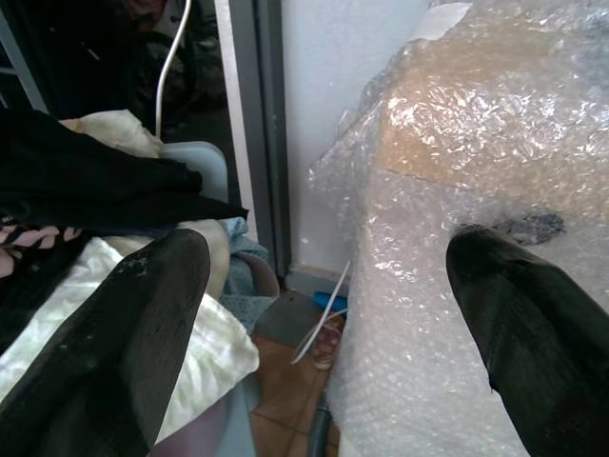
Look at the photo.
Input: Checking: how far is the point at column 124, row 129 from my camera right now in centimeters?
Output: 42.9 centimeters
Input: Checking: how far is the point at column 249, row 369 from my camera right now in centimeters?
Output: 31.3 centimeters
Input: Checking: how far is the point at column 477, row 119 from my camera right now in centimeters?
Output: 18.9 centimeters
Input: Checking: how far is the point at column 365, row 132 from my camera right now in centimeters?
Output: 22.9 centimeters
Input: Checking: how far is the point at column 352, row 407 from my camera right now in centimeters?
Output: 34.4 centimeters
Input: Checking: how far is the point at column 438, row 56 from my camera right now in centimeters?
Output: 20.2 centimeters
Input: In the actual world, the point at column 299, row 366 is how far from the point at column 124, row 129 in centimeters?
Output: 65.3 centimeters
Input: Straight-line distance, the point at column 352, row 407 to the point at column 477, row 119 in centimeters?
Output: 26.7 centimeters
